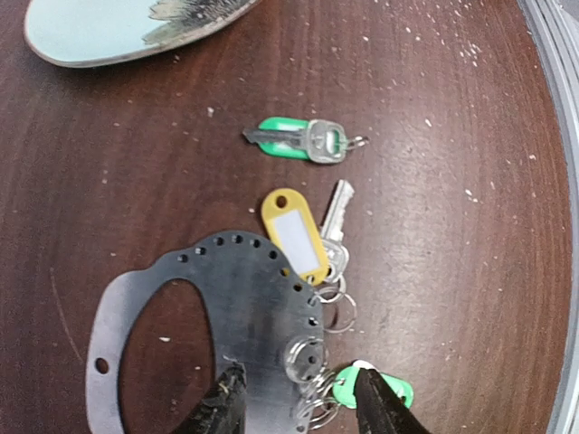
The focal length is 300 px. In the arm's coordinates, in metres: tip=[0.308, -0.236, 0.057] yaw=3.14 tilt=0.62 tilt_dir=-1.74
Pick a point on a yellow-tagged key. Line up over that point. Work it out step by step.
Yellow-tagged key: pixel (286, 214)
Going straight down, the gripper lands at: (291, 351)
Error right in the image ≈ -0.002 m
Error up in the image ≈ 0.066 m
Image right, in the arm's axes = (cos(yaw), sin(yaw)) = (cos(3.14), sin(3.14)) = (-1.000, 0.002)
Image up, in the arm's axes = (-sin(yaw), cos(yaw)) = (-0.002, -1.000)
Move = error right * image right + error up * image up = -0.002 * (-1.000, 0.002) + 0.066 * (-0.002, -1.000) = (0.002, -0.066) m
Target = tip + move = (0.308, -0.236) + (0.002, -0.066) = (0.310, -0.302) m
Length of the move = sqrt(0.002^2 + (-0.066)^2) = 0.066 m
Lined up to begin with (within 0.02 m)? 0.066 >= 0.02, so no
